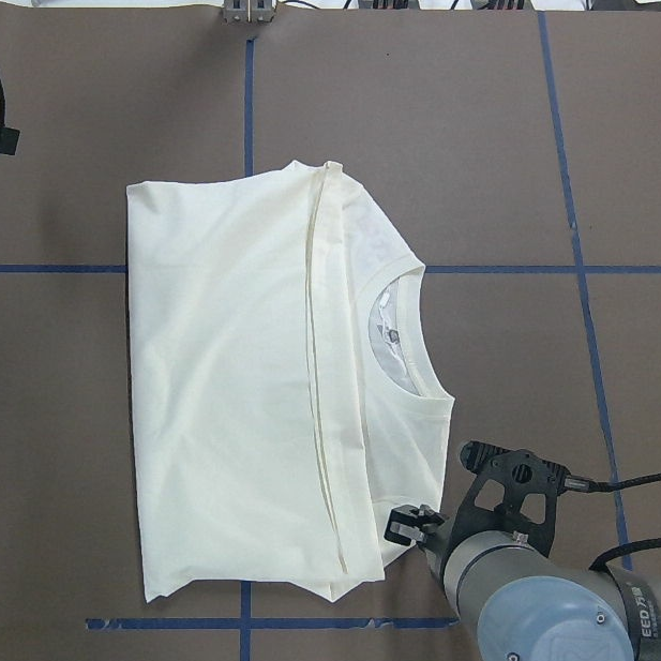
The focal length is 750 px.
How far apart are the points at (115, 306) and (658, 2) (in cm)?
89.0
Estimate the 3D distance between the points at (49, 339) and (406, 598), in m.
0.485
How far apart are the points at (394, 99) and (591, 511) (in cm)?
56.6
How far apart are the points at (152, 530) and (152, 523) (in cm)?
0.8
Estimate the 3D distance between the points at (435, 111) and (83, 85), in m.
0.465
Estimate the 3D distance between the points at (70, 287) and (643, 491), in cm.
68.3
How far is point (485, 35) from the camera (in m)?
1.028
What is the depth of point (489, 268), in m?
0.901
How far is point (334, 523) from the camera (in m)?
0.769
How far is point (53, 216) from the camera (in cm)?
92.6
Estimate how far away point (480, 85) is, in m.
0.999
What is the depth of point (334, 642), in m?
0.752
